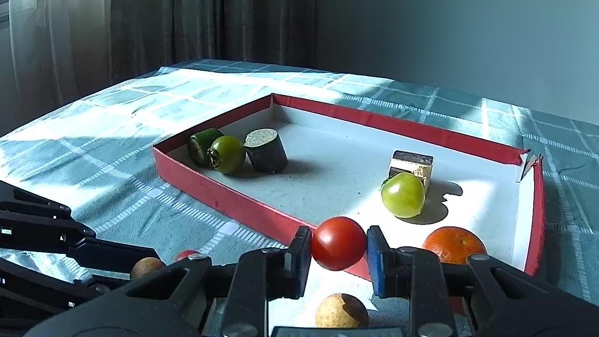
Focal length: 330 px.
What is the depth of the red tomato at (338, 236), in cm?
14.1
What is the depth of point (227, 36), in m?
1.049
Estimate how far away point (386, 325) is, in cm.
16.9
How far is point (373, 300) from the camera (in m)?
0.186
